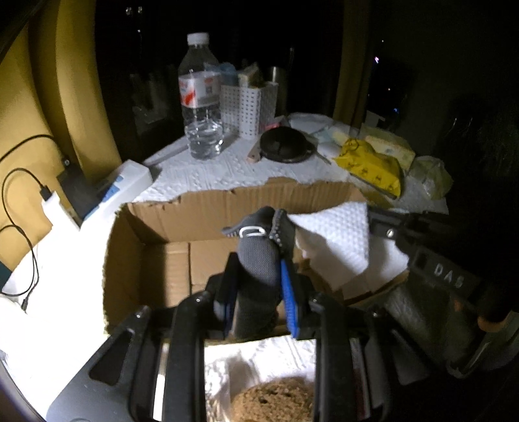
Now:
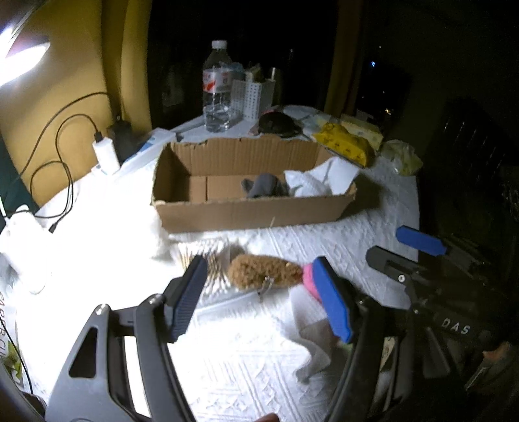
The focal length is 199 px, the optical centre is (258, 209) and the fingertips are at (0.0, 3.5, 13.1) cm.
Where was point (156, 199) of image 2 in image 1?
[109, 323]
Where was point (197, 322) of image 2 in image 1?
out of view
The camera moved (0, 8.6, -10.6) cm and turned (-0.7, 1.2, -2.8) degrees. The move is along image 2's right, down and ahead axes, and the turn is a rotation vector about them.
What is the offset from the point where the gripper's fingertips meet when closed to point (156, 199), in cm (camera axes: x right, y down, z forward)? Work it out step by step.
Same point in image 1: (109, 323)
Lens distortion: too large to triangulate
Depth by eye ≈ 21.3 cm
Right of the camera ≈ -12.0 cm
Down from the camera ≈ -1.1 cm
From the fingertips = (right, down, depth) - fingertips = (-12.0, -1.1, 21.3) - (0.0, 3.5, 13.1) = (-12.0, -4.6, 8.2) cm
Between the fingers? no
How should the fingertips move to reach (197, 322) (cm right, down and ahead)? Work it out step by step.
Same point in image 1: out of view, so can't triangulate
Depth by eye ≈ 17.5 cm
Right of the camera ≈ -6.3 cm
Down from the camera ≈ 11.6 cm
From the fingertips = (right, down, depth) - fingertips = (-6.3, 11.6, 17.5) - (0.0, 3.5, 13.1) = (-6.3, 8.1, 4.4) cm
Between the fingers? no
